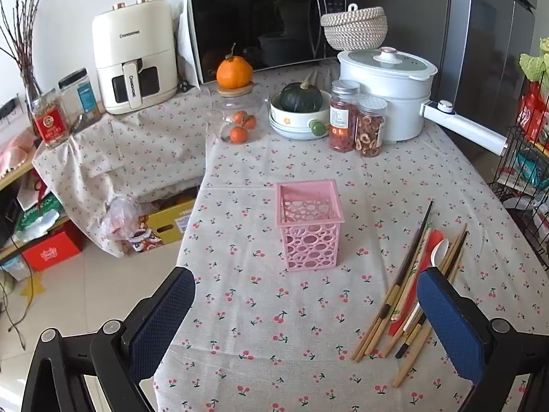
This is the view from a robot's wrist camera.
Q1. If the cream air fryer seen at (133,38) were dragged vertically to the bottom of the photo, would the bottom-right quarter contain it?
A1. No.

Q2. The cream air fryer sits toward which compass direction, east or west, if this photo was taken with the camera level and looking south?
A2. East.

